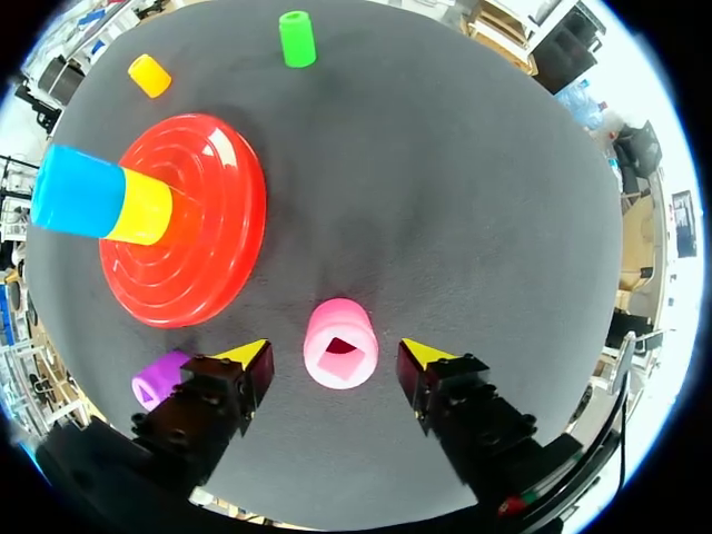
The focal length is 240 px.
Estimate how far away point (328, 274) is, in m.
0.154
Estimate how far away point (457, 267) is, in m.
0.156
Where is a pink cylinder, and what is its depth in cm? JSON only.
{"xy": [339, 344], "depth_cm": 10.5}
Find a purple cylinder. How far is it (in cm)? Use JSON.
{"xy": [159, 373], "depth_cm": 11.6}
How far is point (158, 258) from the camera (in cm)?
12.6
